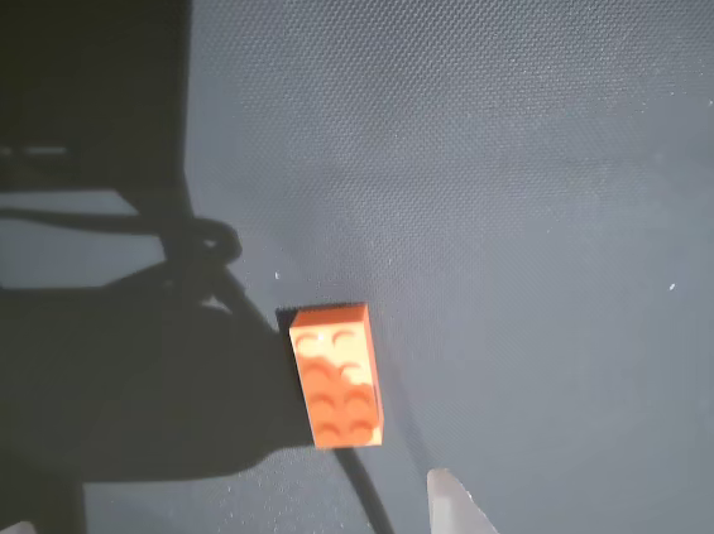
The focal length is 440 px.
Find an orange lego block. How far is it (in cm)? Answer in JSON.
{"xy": [332, 344], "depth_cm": 9.8}
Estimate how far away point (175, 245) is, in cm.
10.1
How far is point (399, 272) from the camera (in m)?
0.105
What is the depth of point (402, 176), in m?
0.098
